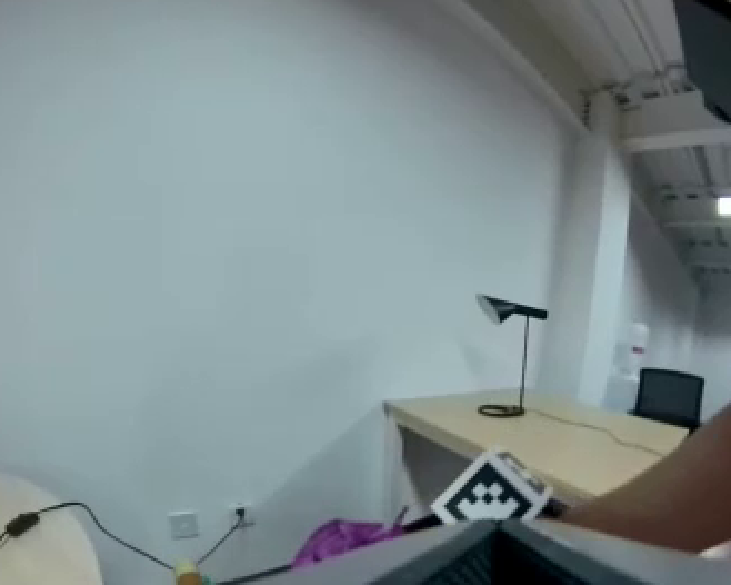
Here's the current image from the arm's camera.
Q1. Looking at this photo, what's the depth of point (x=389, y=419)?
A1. 126.8 centimetres.

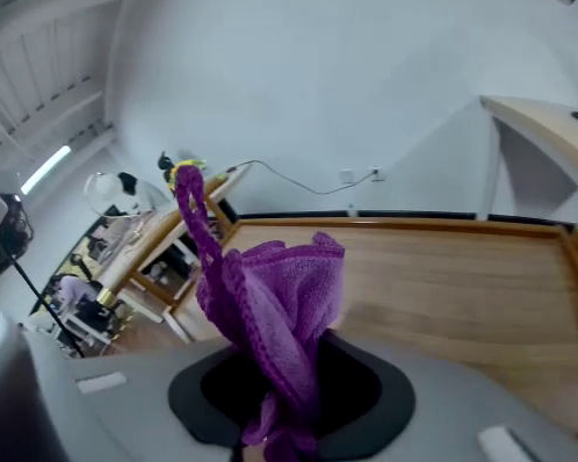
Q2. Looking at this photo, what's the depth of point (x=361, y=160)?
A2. 92.8 centimetres.

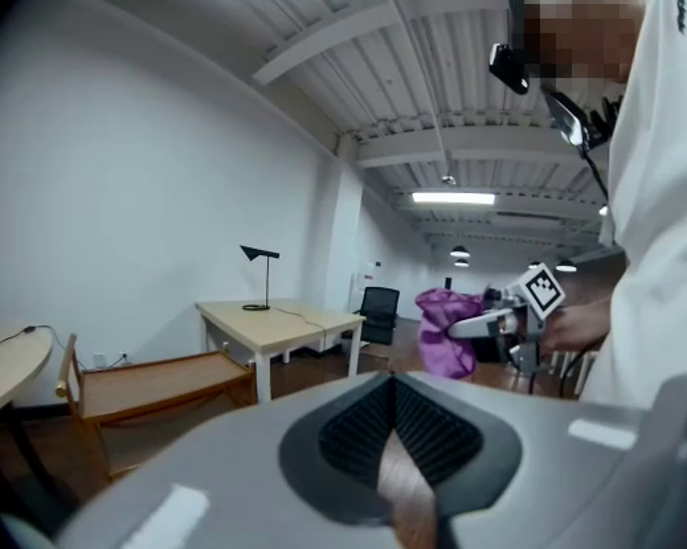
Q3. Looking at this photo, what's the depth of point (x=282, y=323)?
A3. 121.4 centimetres.

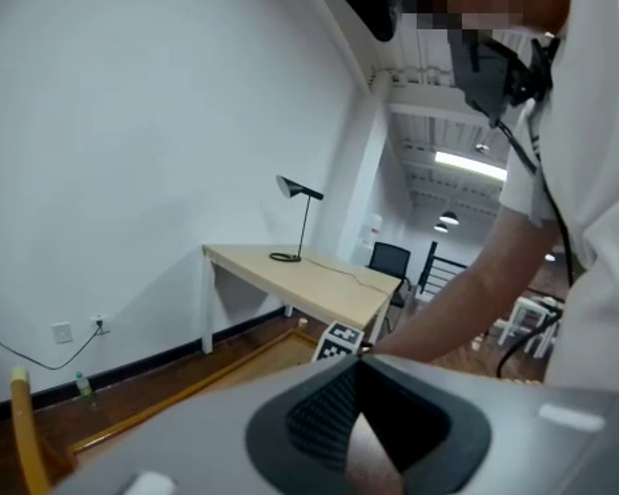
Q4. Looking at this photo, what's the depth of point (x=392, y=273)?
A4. 219.7 centimetres.

